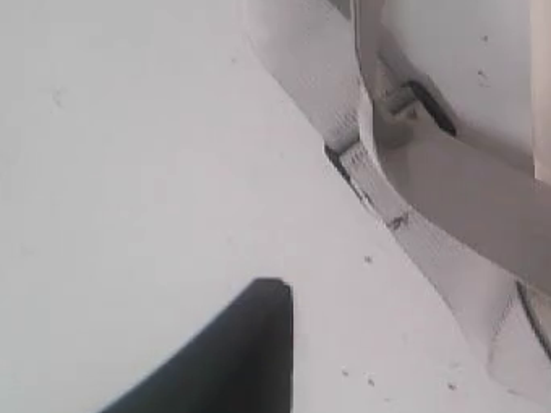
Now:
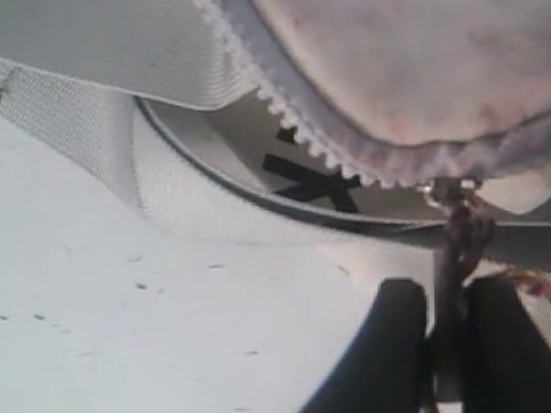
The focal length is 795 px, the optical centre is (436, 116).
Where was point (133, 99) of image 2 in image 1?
[516, 286]
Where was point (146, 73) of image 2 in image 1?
[530, 269]
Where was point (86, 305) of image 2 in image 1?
[411, 391]
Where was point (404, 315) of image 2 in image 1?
on the gripper
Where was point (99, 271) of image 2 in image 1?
[427, 370]
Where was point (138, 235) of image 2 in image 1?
[464, 354]
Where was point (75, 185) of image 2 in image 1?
[427, 298]
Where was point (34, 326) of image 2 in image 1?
[368, 393]
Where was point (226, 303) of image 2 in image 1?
out of view
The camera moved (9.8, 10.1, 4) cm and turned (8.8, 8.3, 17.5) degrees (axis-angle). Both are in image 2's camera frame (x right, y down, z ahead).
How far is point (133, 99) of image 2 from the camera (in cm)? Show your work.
In image 1: (516, 286)
Lens distortion: small
Corrected for the turn = (516, 286) rotated by (-8.8, -8.3, -17.5) degrees = (471, 399)
Disparity in x = 471 - 133 = 338 px
Pixels from centre = 471 - 436 = 35 px
Depth = (focal length * move right - pixels from centre * move ahead) / disparity = (795 * 9.8 - 35 * 4) / 338 = (7791 - 140) / 338 = 7651 / 338 = 22.6 cm
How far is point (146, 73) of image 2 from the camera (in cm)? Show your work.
In image 1: (530, 269)
Lens distortion: small
Corrected for the turn = (530, 269) rotated by (-8.8, -8.3, -17.5) degrees = (479, 377)
Disparity in x = 479 - 146 = 333 px
Pixels from centre = 479 - 436 = 43 px
Depth = (focal length * move right - pixels from centre * move ahead) / disparity = (795 * 9.8 - 43 * 4) / 333 = (7791 - 172) / 333 = 7619 / 333 = 22.9 cm
